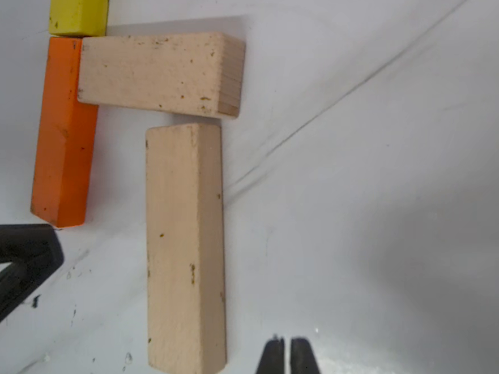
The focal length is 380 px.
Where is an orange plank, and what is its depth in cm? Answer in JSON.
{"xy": [67, 121], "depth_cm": 18.6}
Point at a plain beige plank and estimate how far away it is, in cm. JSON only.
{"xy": [184, 180], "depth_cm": 14.3}
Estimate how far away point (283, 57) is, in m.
0.139
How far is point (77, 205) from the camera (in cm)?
19.4
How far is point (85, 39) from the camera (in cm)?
17.9
